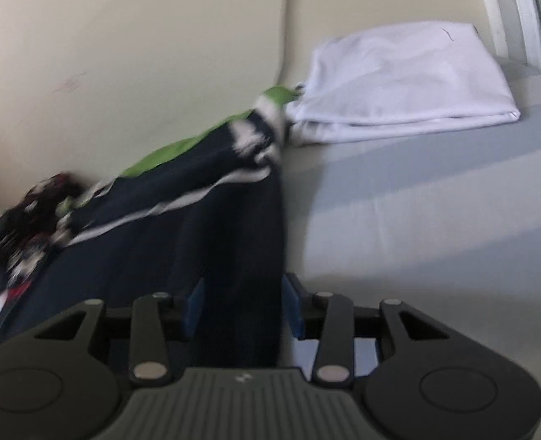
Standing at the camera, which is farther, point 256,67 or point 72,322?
point 256,67

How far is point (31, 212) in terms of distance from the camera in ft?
1.445

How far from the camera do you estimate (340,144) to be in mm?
246

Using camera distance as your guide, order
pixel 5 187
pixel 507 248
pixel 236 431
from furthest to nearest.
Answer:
pixel 5 187 > pixel 507 248 > pixel 236 431

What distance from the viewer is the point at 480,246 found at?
0.434 ft

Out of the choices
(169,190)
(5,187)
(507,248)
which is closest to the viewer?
(507,248)

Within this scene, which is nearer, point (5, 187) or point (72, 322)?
point (72, 322)

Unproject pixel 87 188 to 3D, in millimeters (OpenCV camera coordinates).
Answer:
(-384, -67, 568)

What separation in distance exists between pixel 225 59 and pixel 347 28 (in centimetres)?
17.7

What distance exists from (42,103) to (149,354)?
668mm

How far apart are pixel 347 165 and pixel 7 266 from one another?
0.521m

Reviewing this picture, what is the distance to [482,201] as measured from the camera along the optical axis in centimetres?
14.7

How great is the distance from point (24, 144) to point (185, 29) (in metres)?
0.493

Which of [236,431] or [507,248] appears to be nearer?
[236,431]

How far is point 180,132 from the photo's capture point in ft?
1.533

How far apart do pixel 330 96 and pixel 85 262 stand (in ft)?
0.946

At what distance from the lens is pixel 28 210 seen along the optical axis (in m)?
0.440

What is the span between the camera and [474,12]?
286 mm

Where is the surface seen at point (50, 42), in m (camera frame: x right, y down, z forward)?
(-0.412, -0.343, 0.404)

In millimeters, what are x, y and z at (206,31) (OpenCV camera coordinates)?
(-88, -273, 380)

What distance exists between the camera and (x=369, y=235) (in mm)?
174

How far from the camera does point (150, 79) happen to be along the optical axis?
430 mm

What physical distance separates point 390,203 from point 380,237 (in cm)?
2.6
